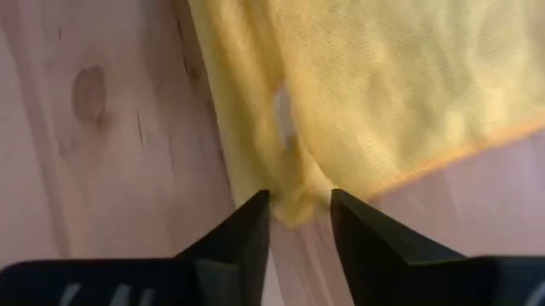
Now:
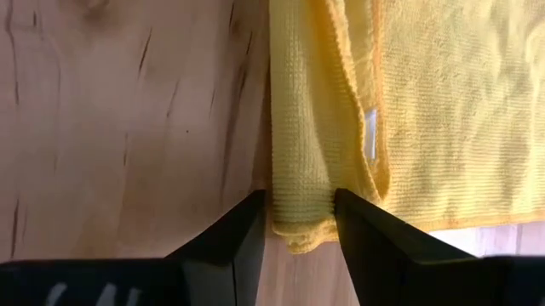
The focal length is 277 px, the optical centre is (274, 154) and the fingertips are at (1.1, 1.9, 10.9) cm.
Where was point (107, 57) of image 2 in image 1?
[119, 144]
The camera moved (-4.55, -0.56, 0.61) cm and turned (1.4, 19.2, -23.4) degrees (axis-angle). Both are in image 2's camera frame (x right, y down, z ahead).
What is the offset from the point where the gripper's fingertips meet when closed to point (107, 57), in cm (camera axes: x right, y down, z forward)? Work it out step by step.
Same point in image 1: (119, 144)
Lens distortion: small
Corrected for the turn = (119, 144) rotated by (-1.4, -19.2, 23.4) degrees = (-11, 47)
Shift in x = -11 - 107 = -118 px
Pixels from centre = -11 - 274 = -285 px
Depth = (focal length * move right - pixels from centre * move ahead) / shift = (277 * (-4.55) - (-285) * 0.61) / (-118) = (-1260.35 - (-173.85)) / (-118) = -1086.5 / (-118) = 9.2 cm
Right of the camera = (x - centre x) * depth / focal length = (107 - 274) * 9.2 / 277 = -5.5 cm
Down from the camera = (y - centre y) * depth / focal length = (57 - 154) * 9.2 / 277 = -3.2 cm
From the fingertips = (right, down, depth) - fingertips = (-5.5, -3.2, 9.2) - (1.1, 1.9, 10.9) = (-6.6, -5.1, -1.7) cm
Between the fingers? no
